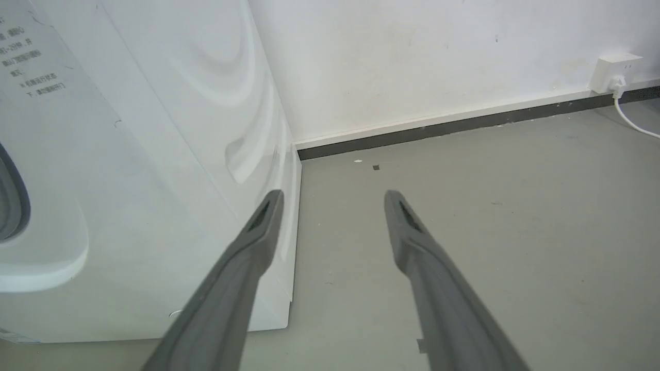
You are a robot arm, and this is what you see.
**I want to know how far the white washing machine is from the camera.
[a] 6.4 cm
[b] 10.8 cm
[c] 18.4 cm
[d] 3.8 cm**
c

